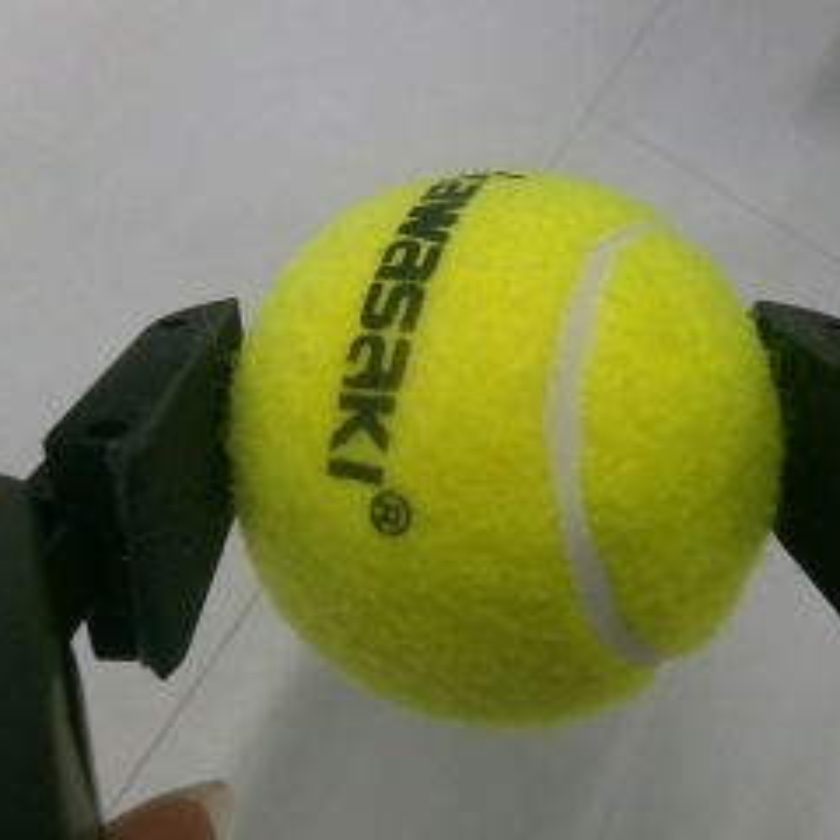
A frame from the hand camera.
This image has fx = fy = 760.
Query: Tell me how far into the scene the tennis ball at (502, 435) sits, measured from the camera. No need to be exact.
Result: approx. 8 centimeters
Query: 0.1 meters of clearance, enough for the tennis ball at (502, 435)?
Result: yes
